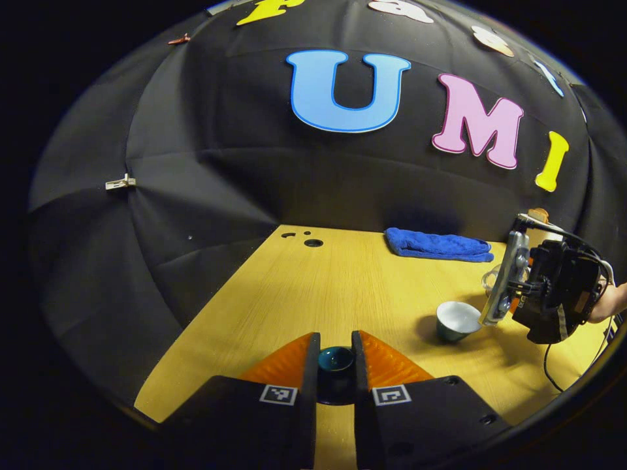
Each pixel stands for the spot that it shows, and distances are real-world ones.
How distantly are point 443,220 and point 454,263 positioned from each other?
0.201 meters

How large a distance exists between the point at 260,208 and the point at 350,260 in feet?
1.207

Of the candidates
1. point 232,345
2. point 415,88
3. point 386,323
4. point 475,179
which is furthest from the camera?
point 475,179

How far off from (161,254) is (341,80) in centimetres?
78.0

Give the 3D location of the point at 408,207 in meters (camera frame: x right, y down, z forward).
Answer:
(0.303, -0.101, 0.628)

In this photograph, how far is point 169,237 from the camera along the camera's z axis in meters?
0.576

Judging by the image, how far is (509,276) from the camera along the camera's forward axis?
0.526 feet

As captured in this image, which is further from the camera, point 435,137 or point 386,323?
point 435,137

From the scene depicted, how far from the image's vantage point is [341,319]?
0.328m

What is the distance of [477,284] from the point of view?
391mm

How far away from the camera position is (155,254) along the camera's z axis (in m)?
0.533

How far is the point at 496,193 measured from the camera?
20.36 inches

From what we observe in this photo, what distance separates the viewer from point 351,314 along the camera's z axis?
34.1cm

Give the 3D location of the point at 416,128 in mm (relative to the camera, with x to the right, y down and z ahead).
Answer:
(276, -341, 469)

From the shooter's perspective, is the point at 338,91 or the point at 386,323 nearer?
the point at 386,323

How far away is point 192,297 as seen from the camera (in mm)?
635

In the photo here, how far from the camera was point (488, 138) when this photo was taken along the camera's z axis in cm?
41.7

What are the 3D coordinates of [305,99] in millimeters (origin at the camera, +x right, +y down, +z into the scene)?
(-32, -406, 451)

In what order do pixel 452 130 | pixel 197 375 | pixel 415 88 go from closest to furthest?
1. pixel 197 375
2. pixel 415 88
3. pixel 452 130

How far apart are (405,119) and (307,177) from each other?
0.347 metres

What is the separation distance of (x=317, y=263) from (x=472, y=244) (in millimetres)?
527

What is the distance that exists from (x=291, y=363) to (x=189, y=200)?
0.675m
